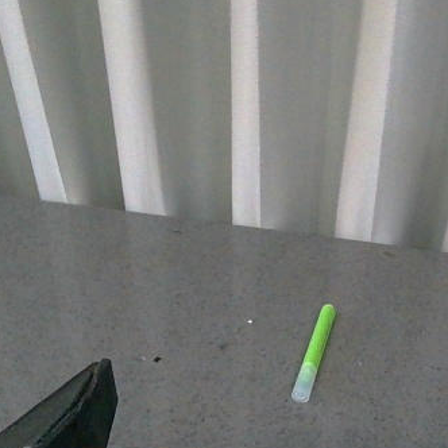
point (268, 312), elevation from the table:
0.00 m
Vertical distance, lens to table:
0.34 m
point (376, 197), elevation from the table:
0.07 m
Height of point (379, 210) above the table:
0.05 m
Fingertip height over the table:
0.26 m
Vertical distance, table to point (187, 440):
0.00 m
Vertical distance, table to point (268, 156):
0.11 m
